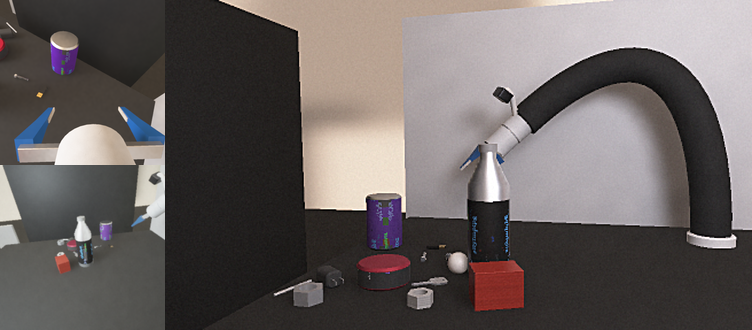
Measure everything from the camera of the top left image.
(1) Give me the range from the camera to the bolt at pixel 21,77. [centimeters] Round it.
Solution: 34 cm
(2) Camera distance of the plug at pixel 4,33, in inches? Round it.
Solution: 16 in
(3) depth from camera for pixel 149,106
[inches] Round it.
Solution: 15 in
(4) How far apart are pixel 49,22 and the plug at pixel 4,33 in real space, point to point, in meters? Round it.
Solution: 0.52 m
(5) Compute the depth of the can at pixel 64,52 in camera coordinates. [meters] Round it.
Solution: 0.30 m
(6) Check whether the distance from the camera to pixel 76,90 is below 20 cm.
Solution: No
